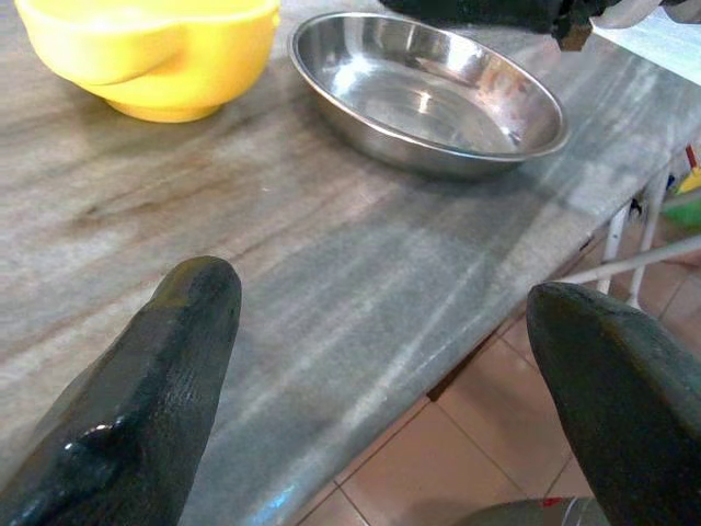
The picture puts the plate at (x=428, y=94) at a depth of 11.2 inches.
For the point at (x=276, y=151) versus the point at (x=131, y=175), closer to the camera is the point at (x=131, y=175).
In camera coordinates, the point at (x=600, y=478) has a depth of 2.9 inches.
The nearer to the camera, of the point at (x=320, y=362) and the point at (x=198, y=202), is the point at (x=320, y=362).
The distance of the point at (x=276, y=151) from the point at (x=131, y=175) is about 2.6 inches.
